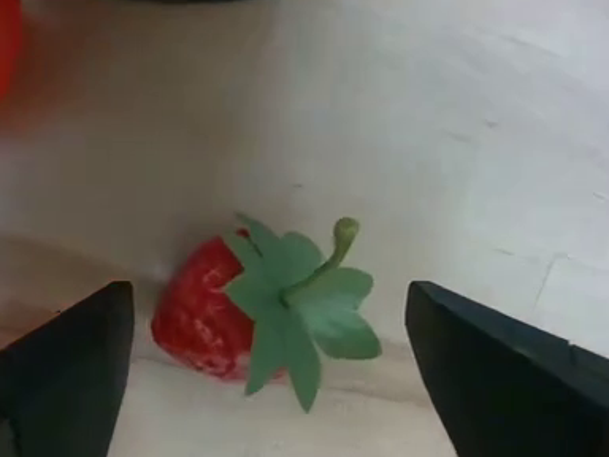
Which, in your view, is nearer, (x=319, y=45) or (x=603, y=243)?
(x=319, y=45)

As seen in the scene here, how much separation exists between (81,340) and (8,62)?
0.168ft

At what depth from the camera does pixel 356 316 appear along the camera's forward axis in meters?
0.12

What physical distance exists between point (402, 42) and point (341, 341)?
67mm

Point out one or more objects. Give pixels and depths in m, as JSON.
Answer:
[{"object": "small strawberry", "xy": [246, 313], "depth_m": 0.108}]

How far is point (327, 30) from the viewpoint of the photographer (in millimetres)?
113

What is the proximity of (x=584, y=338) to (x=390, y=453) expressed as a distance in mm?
58

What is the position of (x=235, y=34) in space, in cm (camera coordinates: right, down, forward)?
(-1.5, -4.2, 10.9)

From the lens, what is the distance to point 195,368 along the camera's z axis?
0.11m

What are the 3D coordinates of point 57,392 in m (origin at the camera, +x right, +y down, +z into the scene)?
(-0.032, 0.022, 0.064)

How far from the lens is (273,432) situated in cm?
13.3

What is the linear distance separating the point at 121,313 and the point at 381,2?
0.278 feet

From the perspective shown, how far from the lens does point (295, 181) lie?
0.391ft

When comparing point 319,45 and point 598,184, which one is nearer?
point 319,45

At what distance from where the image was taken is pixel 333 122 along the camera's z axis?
0.386ft

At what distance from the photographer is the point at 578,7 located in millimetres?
122

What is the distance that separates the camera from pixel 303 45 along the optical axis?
113 mm

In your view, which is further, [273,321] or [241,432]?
[241,432]
